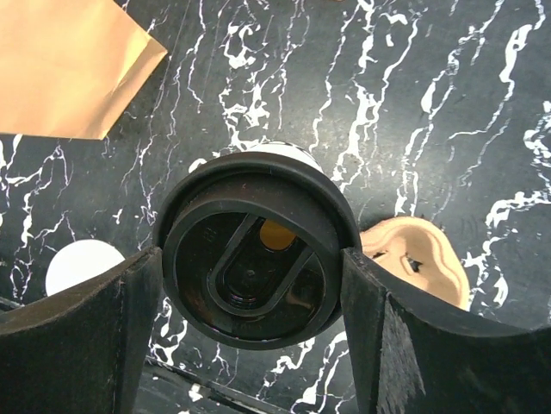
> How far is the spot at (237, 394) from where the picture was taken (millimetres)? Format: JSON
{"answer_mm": 387}
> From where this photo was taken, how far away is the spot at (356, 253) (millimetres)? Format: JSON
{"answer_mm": 137}
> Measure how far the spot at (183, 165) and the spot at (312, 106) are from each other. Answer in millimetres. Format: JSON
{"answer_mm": 138}
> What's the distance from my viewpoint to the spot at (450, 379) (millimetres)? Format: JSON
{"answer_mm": 62}
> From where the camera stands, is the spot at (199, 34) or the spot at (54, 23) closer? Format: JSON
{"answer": "spot at (54, 23)"}
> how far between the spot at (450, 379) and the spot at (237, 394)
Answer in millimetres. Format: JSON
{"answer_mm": 373}
